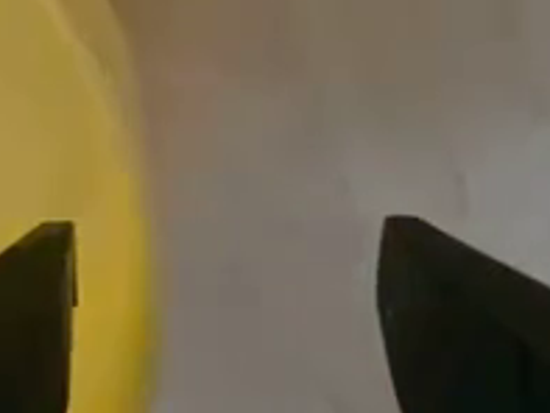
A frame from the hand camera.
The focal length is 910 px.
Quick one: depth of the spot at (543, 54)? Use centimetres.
About 13.1 centimetres.

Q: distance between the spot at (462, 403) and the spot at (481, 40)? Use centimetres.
About 5.9 centimetres.

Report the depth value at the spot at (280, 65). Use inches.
About 5.3 inches.

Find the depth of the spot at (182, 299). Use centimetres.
About 15.7 centimetres.

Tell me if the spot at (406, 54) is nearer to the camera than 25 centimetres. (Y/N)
Y.

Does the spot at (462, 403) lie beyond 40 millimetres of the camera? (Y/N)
Y.

